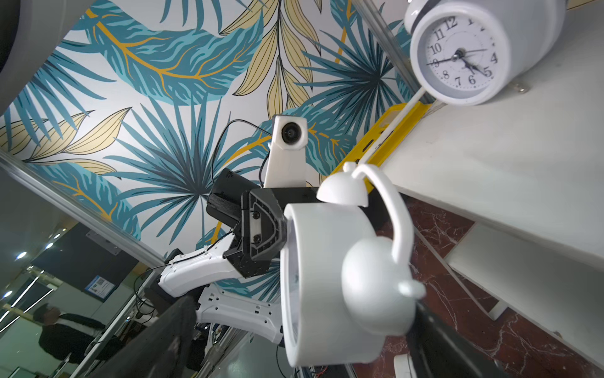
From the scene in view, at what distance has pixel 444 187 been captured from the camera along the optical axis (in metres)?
0.164

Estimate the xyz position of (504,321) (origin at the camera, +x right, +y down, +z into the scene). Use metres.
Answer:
(0.332, 0.202, 0.338)

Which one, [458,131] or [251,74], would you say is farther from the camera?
[251,74]

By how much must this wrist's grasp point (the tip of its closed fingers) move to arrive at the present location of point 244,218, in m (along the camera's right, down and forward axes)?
(-0.056, -0.018, 0.133)

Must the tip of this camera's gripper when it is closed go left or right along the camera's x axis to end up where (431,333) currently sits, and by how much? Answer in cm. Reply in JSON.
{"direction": "right", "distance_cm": 4.8}

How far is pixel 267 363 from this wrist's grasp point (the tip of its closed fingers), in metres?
0.715

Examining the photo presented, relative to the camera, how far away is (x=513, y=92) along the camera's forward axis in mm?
172

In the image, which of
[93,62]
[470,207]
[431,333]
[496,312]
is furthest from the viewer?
[93,62]

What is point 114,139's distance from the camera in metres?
0.601

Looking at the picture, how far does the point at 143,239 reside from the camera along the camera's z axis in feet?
2.240

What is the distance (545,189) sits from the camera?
115 millimetres

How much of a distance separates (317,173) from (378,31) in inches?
18.61

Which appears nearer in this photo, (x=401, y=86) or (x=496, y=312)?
(x=496, y=312)

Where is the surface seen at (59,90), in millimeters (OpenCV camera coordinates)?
(-617, -231, 551)

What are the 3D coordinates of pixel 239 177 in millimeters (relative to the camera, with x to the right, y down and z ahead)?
(-82, -12, 303)

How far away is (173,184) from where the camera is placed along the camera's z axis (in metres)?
0.663

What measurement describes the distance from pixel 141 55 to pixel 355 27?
2.095 feet

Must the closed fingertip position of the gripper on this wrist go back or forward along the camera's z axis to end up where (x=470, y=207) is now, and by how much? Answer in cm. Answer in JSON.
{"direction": "forward", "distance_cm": 4.4}

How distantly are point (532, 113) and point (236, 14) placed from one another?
69.4 cm

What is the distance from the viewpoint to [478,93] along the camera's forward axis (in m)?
0.179

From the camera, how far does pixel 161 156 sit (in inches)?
25.11

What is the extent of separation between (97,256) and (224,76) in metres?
0.716

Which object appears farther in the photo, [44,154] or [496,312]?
[44,154]

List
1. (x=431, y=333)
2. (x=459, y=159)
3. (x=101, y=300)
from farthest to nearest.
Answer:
1. (x=101, y=300)
2. (x=459, y=159)
3. (x=431, y=333)

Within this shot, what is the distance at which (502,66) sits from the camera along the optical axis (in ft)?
0.487

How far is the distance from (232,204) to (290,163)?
11.1 cm

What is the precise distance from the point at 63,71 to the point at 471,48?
0.847m
